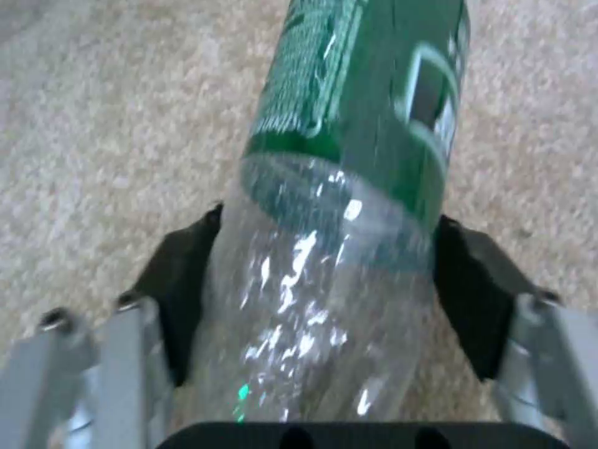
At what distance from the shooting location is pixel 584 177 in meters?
0.137

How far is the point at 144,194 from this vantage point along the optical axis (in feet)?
0.452

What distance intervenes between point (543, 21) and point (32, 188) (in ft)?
0.894

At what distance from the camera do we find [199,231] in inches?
4.07

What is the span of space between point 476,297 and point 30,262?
171 millimetres

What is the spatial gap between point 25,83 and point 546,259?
0.853ft

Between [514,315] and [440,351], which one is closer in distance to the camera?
[514,315]

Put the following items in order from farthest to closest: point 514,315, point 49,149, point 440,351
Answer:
point 49,149
point 440,351
point 514,315

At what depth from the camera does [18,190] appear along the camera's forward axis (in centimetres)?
13.9

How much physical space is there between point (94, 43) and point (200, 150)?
8.7 cm

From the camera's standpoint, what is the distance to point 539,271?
12.4cm

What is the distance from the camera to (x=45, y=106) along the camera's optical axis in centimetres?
15.5

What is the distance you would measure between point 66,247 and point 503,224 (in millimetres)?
189

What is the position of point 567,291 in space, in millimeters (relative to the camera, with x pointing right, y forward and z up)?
(107, 121, -19)

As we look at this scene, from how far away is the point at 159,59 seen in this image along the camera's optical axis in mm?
165

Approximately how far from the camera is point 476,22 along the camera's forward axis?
0.172 meters

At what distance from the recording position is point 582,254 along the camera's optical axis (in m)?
0.126

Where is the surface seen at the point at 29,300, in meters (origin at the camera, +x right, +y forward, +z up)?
(-0.110, 0.122, -0.022)

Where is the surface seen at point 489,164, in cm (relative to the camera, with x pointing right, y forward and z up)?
(8.9, 14.1, 2.2)

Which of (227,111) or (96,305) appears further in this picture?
(227,111)

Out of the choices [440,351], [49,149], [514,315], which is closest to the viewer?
[514,315]

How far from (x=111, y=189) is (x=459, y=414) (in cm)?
16.1

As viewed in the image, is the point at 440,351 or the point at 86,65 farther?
the point at 86,65
